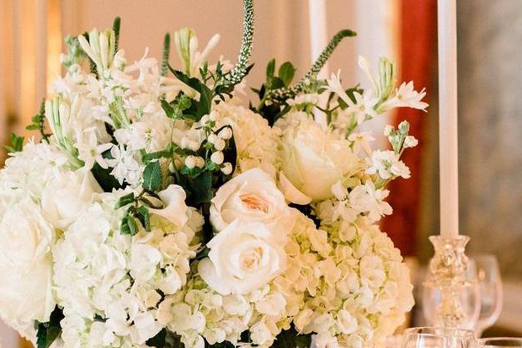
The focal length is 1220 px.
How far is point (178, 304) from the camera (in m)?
1.037
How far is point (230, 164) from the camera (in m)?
1.045
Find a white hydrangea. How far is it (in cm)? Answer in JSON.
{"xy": [119, 285], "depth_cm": 101.9}
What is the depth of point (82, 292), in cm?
102.5
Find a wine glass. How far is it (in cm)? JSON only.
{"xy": [487, 290], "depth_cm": 194.9}
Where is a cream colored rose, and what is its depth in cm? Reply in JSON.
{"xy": [16, 260], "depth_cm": 106.1}
